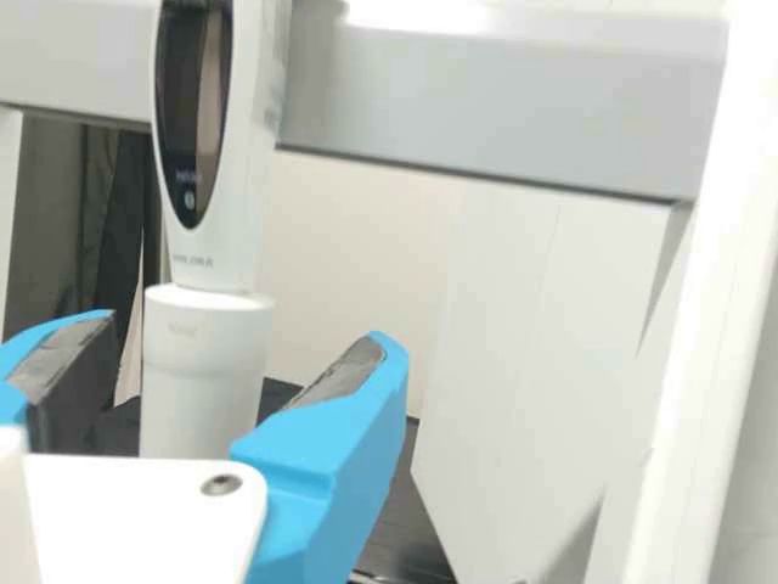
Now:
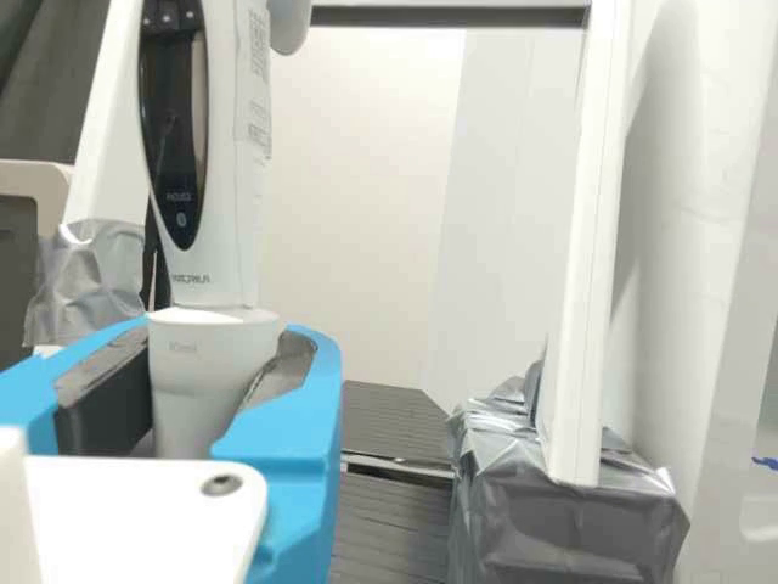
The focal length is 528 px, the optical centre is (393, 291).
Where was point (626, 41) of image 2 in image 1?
[757, 291]
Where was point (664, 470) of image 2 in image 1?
out of view
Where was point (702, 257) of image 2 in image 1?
out of view
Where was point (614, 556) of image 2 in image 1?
out of view
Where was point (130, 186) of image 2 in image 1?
out of view
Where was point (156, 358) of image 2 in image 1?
moved
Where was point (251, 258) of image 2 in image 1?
moved
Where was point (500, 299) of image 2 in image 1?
[507, 444]
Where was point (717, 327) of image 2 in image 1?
out of view
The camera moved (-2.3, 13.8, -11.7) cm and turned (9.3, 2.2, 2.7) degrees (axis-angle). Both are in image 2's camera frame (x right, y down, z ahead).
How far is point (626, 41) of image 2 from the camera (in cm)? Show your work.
In image 1: (757, 291)
Lens distortion: small
Corrected for the turn = (757, 291) rotated by (-9.3, -2.2, -2.7) degrees = (733, 360)
Shift in y = 360 - 41 = 319 px
Pixels from centre = 360 - 291 = 69 px
Depth = (focal length · move down - pixels from centre · move ahead) / shift = (528 · 13.8 - 69 · (-11.7)) / 319 = (7286.4 - (-807.3)) / 319 = 8093.7 / 319 = 25.4 cm
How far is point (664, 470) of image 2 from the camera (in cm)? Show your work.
In image 1: out of view, so can't triangulate
Depth by eye ≈ 25.1 cm
